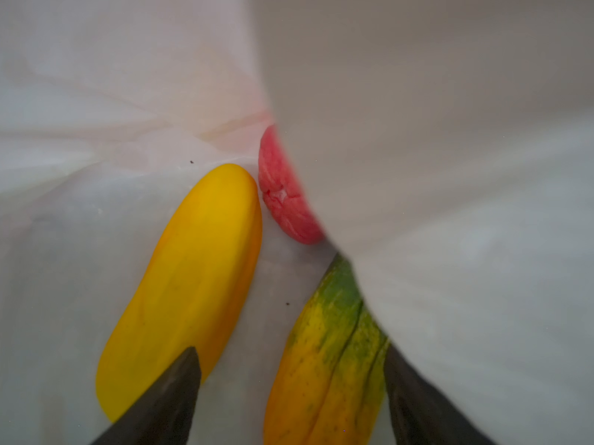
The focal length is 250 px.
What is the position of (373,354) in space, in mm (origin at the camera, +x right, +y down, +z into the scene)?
(36, 59, 122)

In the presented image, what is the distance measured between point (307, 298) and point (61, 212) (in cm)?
18.4

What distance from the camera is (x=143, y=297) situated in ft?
0.39

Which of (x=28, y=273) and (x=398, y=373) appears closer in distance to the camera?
(x=398, y=373)

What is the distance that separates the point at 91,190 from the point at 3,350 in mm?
102

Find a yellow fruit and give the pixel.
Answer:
(193, 276)

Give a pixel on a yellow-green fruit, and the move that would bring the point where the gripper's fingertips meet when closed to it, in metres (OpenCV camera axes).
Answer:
(332,366), offset (0.020, 0.013, 0.023)

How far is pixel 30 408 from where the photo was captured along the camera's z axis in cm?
12.5

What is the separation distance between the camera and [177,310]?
0.374 ft

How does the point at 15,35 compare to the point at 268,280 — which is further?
the point at 15,35

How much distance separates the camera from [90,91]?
234mm

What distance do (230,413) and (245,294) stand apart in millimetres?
56

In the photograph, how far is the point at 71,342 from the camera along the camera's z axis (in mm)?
139

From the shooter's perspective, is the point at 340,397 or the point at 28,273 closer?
the point at 340,397

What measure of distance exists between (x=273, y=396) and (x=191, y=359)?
0.05m

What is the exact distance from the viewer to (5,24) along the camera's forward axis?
27.7cm

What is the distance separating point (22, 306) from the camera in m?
0.14

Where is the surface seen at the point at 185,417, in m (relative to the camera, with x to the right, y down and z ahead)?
(-0.039, 0.064, 0.087)

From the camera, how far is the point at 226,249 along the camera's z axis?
0.13 m
